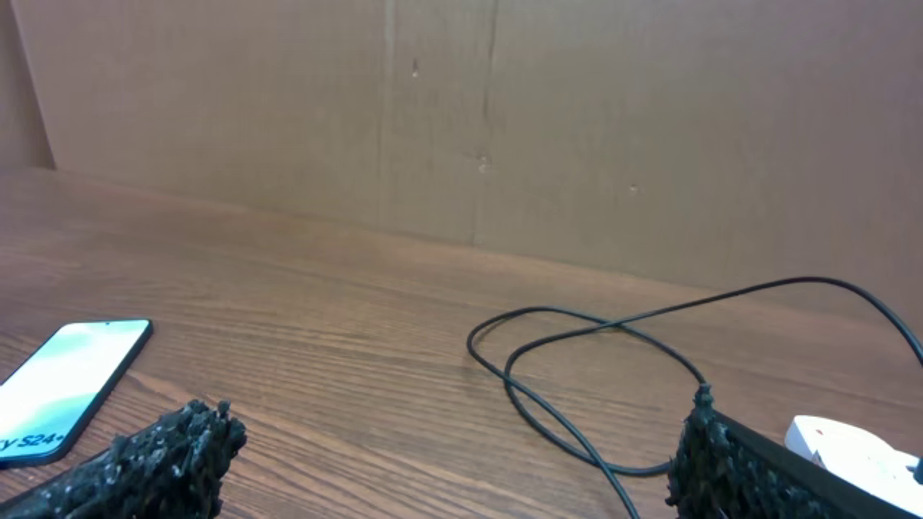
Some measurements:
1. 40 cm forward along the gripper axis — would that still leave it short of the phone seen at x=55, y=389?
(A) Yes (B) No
(B)
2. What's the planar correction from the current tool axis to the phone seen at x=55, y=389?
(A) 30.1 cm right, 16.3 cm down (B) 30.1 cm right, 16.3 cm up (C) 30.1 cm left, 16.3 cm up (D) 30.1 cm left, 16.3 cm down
(D)
